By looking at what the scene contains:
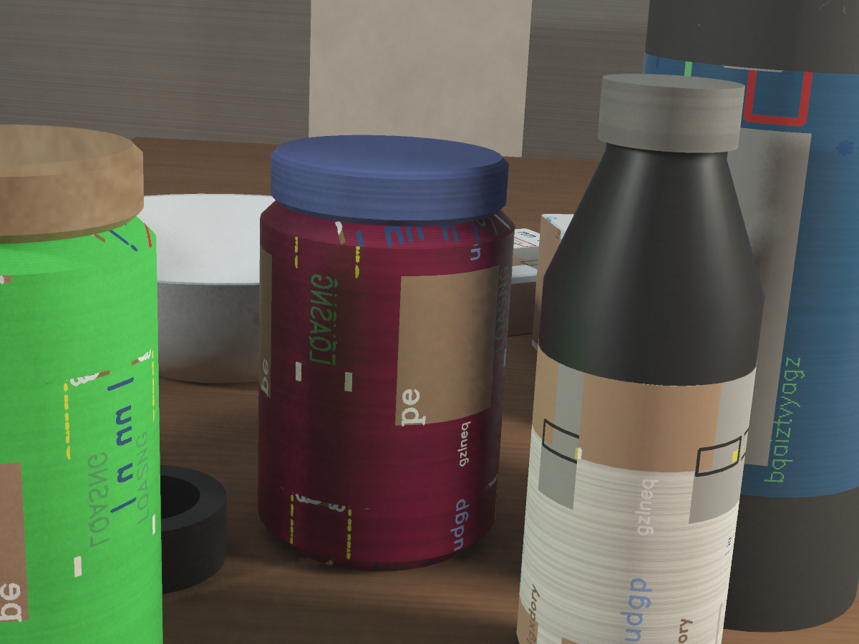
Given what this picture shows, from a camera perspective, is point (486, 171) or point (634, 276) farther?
point (486, 171)

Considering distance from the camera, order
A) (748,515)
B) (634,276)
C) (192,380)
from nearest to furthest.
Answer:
(634,276) → (748,515) → (192,380)

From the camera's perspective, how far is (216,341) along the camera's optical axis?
468 mm

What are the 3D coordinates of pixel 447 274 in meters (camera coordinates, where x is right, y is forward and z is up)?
(0.005, 0.335, 0.013)

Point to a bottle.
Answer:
[643,379]

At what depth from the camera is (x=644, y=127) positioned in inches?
10.06

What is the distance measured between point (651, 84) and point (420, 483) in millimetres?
142

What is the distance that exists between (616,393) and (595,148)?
8.256 ft

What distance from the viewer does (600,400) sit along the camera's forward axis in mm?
264

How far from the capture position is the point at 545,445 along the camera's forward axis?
278mm

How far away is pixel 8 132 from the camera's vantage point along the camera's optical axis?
26.6cm

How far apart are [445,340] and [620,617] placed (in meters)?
0.10

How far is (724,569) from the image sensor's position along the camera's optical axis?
0.926 ft

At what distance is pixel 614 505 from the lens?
26.8 centimetres

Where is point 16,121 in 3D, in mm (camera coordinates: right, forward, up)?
(-1001, 3015, 486)

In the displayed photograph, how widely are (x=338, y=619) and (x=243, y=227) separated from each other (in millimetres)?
311

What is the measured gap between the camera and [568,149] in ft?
8.99

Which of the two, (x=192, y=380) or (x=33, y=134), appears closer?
(x=33, y=134)
